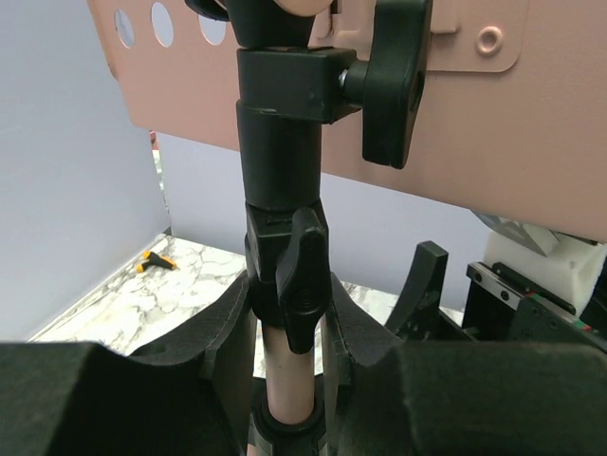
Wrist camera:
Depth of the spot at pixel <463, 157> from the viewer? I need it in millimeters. 112
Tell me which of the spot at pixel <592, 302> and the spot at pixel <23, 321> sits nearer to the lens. spot at pixel <592, 302>
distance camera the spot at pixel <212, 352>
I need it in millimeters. 72
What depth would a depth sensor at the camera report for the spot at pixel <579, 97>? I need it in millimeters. 89
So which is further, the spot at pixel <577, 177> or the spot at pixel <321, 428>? spot at pixel <321, 428>
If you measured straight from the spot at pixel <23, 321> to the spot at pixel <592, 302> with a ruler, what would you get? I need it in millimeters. 709
